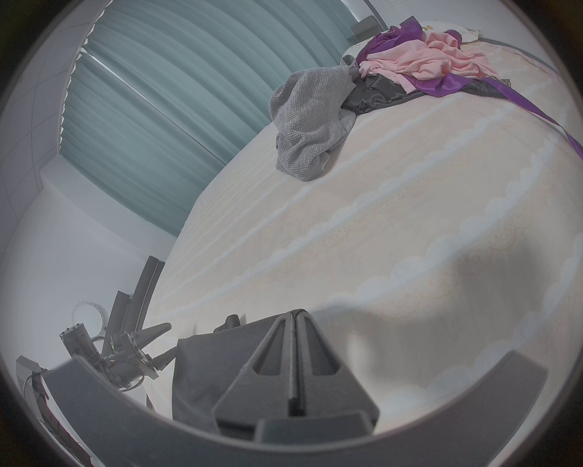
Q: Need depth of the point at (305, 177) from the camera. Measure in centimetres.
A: I'd say 21.6 centimetres.
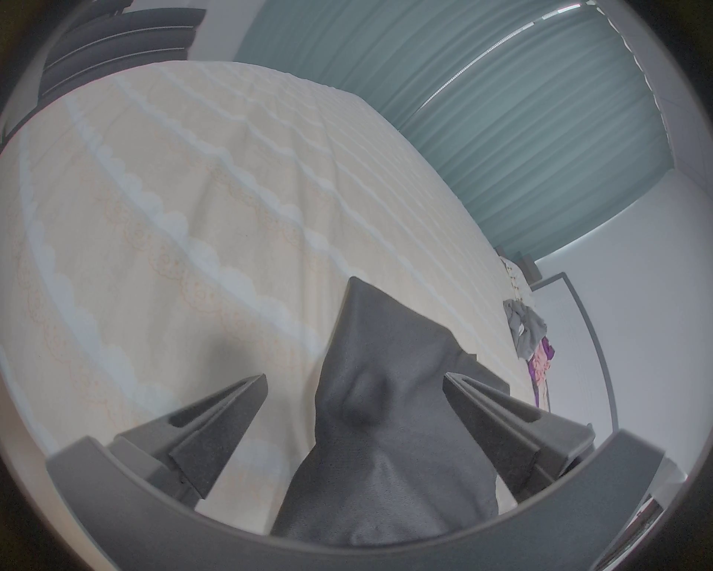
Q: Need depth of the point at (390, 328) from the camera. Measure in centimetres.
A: I'd say 15.3 centimetres.
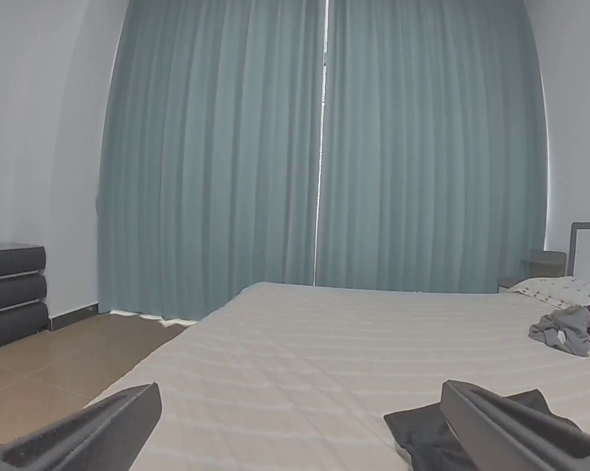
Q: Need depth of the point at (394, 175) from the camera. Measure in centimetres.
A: I'd say 192.5 centimetres.
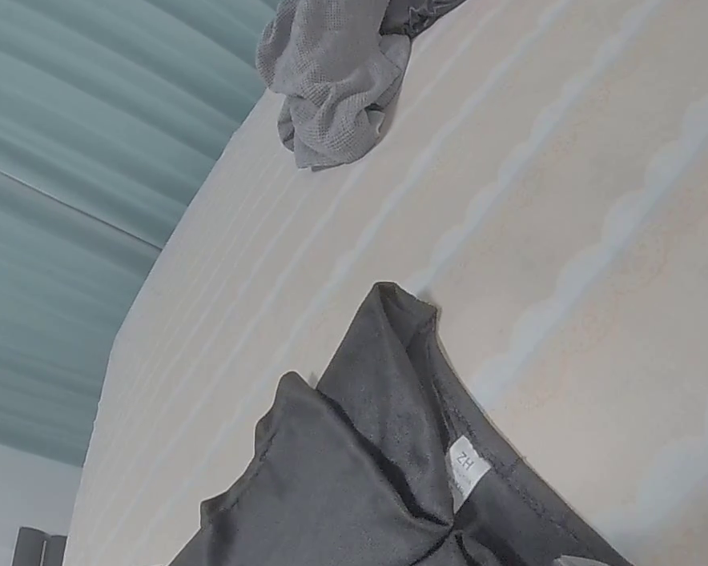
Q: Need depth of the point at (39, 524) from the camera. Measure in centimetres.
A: I'd say 165.9 centimetres.
